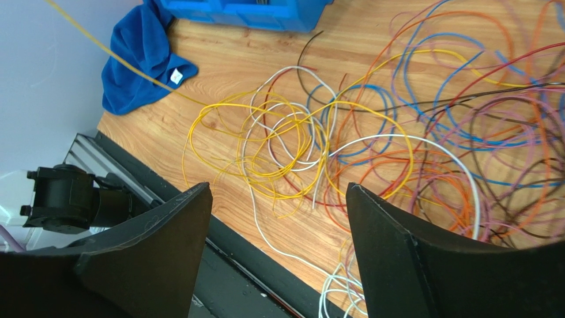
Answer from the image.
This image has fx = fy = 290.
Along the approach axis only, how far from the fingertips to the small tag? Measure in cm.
35.4 centimeters
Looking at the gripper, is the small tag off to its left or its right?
Left
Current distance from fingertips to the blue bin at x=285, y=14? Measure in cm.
28.1 centimeters
